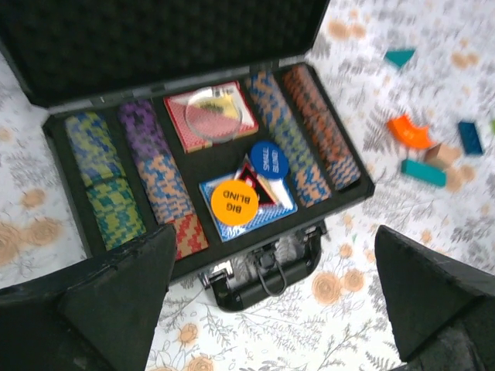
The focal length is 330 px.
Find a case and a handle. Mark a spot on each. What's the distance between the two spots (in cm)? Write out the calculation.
Case: pixel (101, 56), depth: about 33.1 cm
Handle: pixel (243, 297), depth: about 36.5 cm
Gap in the image plane: about 28.8 cm
Depth gap = 36.5 - 33.1 = 3.4 cm
Total distance = sqrt(gap in the image plane^2 + depth gap^2) = sqrt(28.8^2 + 3.4^2) = 29.0 cm
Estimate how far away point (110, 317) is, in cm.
9.1
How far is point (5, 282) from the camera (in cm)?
32.4
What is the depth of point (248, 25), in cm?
39.1
